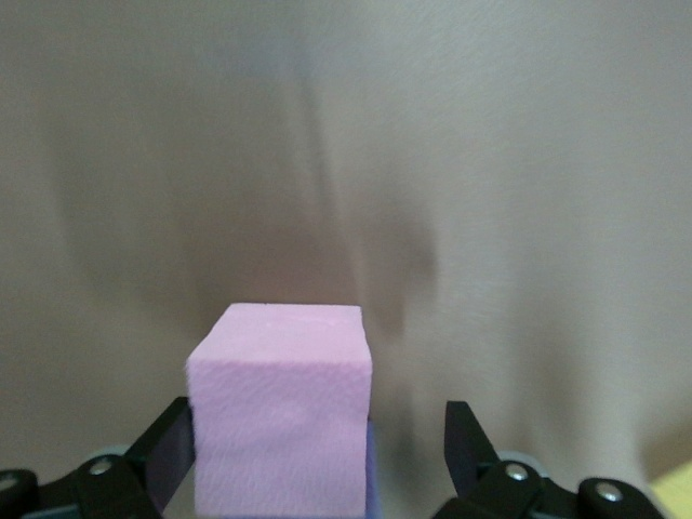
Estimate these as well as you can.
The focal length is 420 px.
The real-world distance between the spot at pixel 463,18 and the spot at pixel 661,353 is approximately 17 centimetres.
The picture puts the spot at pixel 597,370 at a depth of 20 centimetres.
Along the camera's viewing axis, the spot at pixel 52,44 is 17 centimetres out.
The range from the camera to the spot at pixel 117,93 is 18 centimetres.
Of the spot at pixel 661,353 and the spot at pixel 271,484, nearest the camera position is the spot at pixel 271,484.
